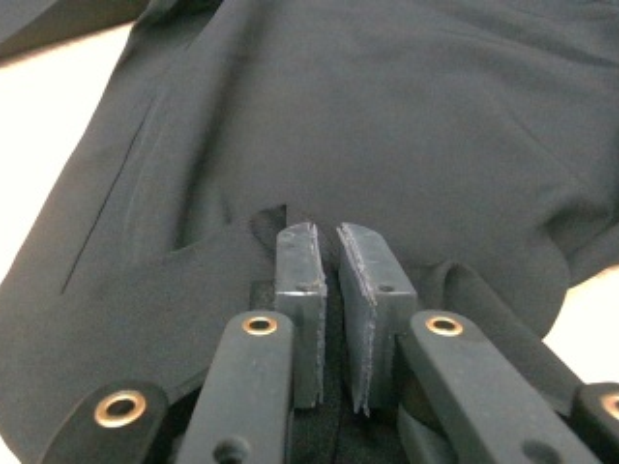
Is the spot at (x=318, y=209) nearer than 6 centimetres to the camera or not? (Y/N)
N
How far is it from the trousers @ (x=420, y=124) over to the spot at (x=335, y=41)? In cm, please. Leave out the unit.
6.3
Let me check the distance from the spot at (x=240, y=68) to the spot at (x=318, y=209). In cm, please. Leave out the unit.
8.1
